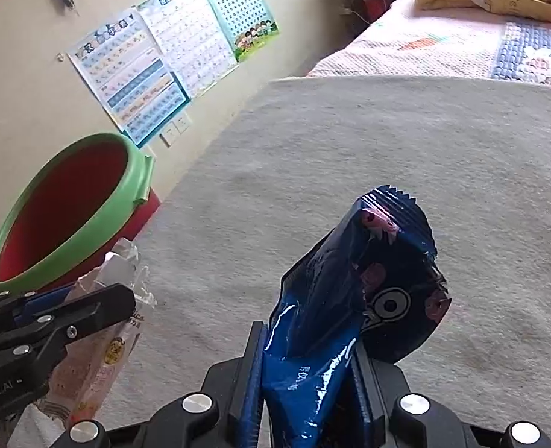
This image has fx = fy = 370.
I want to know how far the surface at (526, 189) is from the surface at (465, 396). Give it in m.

0.155

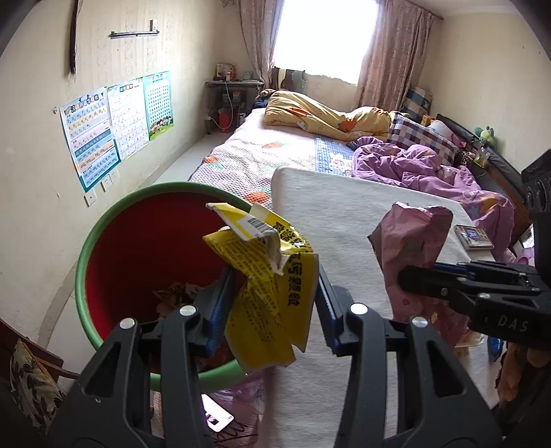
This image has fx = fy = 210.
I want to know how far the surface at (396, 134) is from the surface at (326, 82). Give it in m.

1.408

